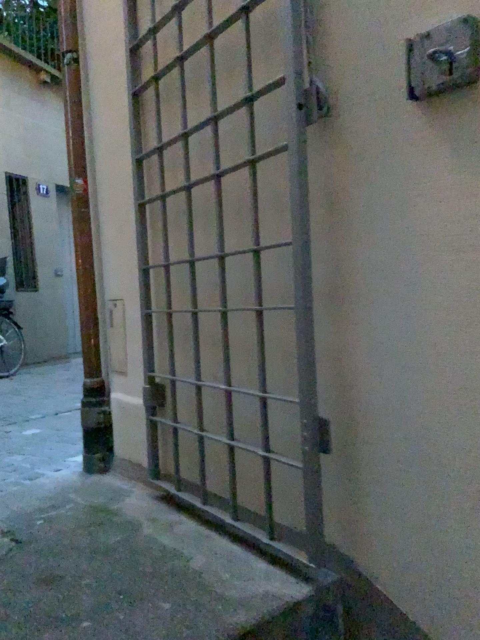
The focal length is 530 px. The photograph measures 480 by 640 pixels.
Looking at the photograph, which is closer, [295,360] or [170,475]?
[295,360]

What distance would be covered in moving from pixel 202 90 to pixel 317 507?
3.93ft

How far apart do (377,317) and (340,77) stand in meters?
0.53

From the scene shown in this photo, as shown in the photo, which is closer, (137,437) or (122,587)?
(122,587)

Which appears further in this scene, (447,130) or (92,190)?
(92,190)

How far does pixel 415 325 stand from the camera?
1.07m

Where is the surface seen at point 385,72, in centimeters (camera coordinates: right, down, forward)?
(30, -49, 108)

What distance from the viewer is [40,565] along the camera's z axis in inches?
54.3

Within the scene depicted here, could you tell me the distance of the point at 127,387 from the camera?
2035 mm

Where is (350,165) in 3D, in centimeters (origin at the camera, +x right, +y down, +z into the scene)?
(24, -33, 117)

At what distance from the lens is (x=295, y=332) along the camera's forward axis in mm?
1251

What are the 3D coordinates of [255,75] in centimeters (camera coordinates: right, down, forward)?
(4, -62, 140)

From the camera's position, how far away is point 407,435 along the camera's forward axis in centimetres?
110

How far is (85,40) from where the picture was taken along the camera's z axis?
2.19 m

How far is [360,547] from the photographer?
1215 millimetres

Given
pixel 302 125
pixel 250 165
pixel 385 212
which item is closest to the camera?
pixel 385 212

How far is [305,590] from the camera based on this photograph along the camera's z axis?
1.23 metres

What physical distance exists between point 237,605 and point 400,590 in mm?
350

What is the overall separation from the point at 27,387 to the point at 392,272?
4.24 meters

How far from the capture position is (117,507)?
1.74 metres

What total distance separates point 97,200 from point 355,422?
151 cm

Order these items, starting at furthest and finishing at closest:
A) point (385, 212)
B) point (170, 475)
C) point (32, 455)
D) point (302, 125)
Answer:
1. point (32, 455)
2. point (170, 475)
3. point (302, 125)
4. point (385, 212)

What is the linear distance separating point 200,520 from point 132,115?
1.36 m
